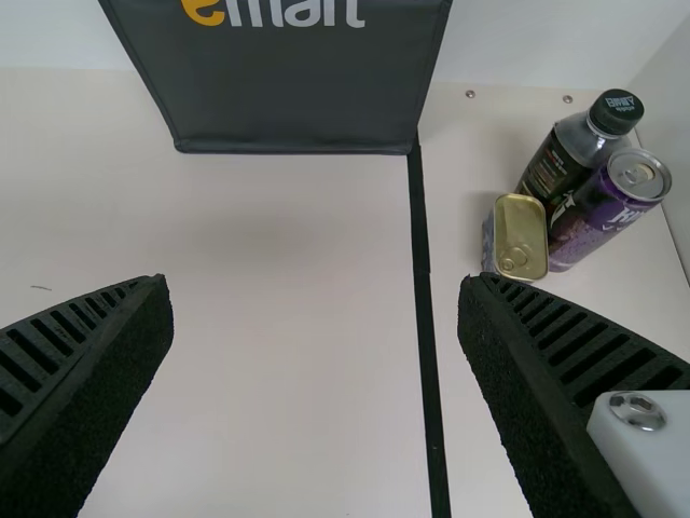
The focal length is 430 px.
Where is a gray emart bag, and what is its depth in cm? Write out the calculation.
Location: (298, 92)
Edge pixels: (141, 77), (430, 77)
Span in the image = 430 - 141 = 289 px
Actual span ≈ 29.1 cm
Depth = focal length · actual span / span in the image = 430 · 29.1 / 289 = 43.3 cm
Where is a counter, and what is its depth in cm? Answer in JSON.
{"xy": [291, 323], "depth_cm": 44.2}
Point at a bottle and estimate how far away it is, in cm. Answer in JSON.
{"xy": [563, 162], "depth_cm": 41.3}
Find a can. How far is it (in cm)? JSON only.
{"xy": [598, 215], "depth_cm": 37.7}
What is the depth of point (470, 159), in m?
0.542
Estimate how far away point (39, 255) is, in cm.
46.0
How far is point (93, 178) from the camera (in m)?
0.504
